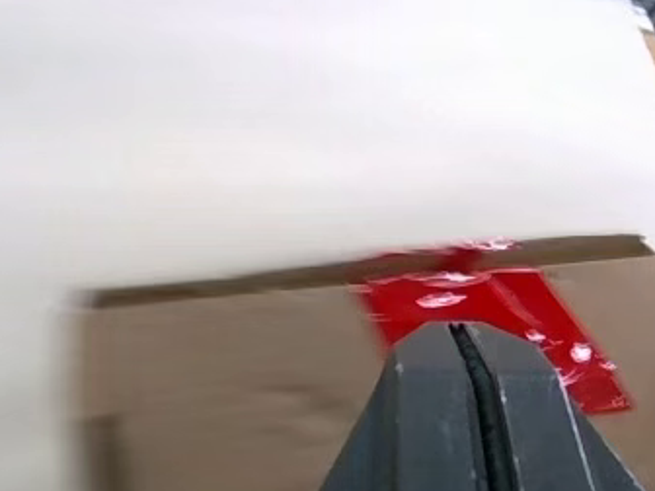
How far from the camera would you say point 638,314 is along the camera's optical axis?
0.546 ft

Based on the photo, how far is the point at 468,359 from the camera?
0.08 metres

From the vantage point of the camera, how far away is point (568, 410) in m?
0.07

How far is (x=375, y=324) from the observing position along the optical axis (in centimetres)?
15.6

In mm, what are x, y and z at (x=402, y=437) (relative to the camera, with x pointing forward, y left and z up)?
(66, -7, -17)

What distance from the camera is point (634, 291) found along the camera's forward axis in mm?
173

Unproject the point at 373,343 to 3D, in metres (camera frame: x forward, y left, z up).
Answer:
(0.150, -0.009, -0.019)

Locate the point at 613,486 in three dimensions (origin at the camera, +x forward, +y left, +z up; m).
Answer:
(0.063, -0.025, -0.021)

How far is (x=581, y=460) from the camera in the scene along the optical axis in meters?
0.06

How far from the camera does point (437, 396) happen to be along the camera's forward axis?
70mm

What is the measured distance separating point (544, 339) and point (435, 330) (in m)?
0.08

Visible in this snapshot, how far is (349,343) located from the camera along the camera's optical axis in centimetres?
15.0

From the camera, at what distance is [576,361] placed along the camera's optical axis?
152 mm
